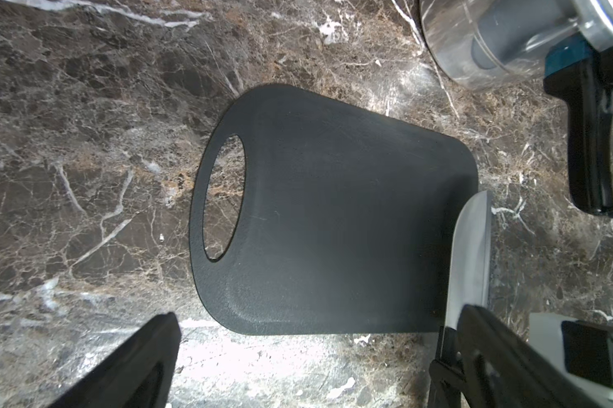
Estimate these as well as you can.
How far should the end effector advance along its axis to be level with the cutting board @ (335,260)? Roughly is fine. Reply in plain English.
=> The fingertips would come level with the cutting board after a forward move of 142mm.
Estimate the left/right move needed to align the gripper with the cutting board. Roughly is fine. Reply in plain English.
=> In the left-right direction, the cutting board is displaced from the claw by 22mm to the right.
